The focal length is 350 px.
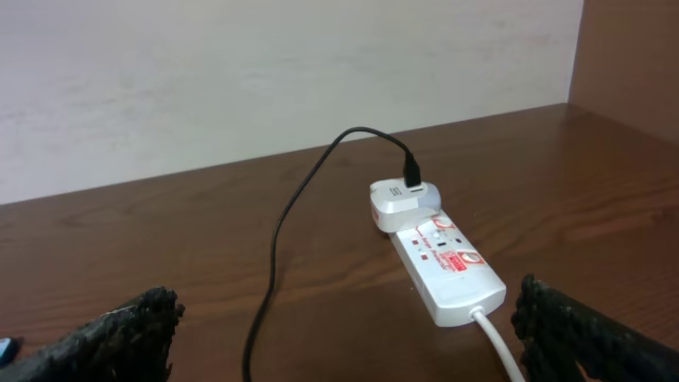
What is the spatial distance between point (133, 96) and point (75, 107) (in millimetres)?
87

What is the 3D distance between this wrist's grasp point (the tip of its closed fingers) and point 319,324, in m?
0.218

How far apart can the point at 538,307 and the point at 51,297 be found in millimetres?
465

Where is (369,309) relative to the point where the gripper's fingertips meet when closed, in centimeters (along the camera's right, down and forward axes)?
(3.0, 7.1, 20.8)

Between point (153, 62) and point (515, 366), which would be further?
point (153, 62)

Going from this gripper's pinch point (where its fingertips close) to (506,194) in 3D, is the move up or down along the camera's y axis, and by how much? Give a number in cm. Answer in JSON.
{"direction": "up", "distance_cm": 2.8}

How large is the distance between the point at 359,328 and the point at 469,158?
1.106 feet

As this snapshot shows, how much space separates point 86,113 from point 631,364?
0.657 m

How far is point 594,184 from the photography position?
16.66 inches

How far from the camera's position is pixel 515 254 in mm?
337

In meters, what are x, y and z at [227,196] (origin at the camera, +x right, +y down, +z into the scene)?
(-0.161, 0.011, 0.511)

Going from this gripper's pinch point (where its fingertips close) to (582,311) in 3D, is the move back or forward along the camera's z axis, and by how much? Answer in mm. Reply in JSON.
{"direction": "back", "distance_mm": 25}

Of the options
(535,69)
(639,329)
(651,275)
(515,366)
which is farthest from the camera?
(535,69)

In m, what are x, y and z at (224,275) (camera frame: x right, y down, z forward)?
(-0.119, 0.092, 0.364)

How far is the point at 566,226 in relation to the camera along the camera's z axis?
14.26 inches

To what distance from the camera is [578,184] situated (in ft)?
1.404

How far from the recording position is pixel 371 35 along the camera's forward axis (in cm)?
55.3

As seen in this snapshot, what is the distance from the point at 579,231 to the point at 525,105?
0.385 metres

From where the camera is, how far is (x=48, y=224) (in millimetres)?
506

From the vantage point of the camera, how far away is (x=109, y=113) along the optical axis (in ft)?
1.747

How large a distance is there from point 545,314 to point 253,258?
1.113ft

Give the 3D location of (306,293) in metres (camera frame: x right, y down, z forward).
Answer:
(-0.029, 0.100, 0.329)

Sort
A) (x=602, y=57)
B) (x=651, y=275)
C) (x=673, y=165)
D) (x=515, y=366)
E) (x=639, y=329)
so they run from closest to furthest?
(x=515, y=366) < (x=639, y=329) < (x=651, y=275) < (x=673, y=165) < (x=602, y=57)

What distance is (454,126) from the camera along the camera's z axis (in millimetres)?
631

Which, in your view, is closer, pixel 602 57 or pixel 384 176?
pixel 384 176

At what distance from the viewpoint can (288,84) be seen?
562mm

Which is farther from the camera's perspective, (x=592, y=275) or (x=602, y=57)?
(x=602, y=57)
